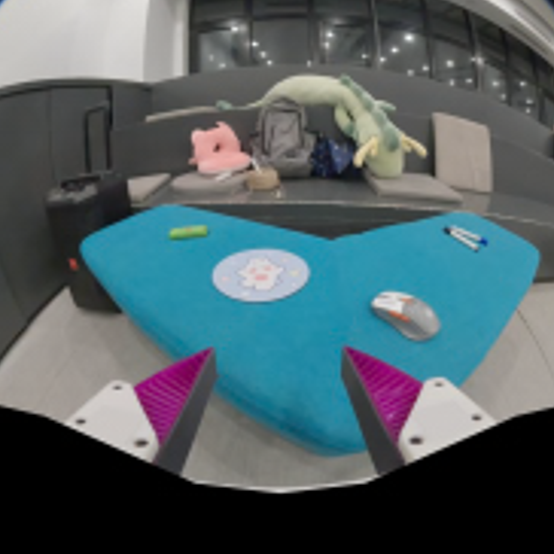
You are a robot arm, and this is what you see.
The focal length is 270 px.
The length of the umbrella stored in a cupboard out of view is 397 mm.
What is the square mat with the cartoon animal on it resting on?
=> The mat is round, not square; it's on a blue surface.
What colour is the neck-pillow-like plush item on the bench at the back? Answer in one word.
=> Pink
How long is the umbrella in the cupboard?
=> 397 mm
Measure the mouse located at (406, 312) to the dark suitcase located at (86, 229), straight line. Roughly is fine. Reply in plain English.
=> A string stretched from the mouse located at (406, 312) to the dark suitcase located at (86, 229) would measure 1.00 meters.
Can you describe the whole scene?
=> A blue padded surface holds a computer mouse, a round mat with a cartoon animal, a small green object and some pens, with two gripper fingers in front. Behind it is a grey bench with a backpack, a long green plush toy and other soft items, and a dark suitcase stands to the left. Dark windows with lights showing in them are at the back.
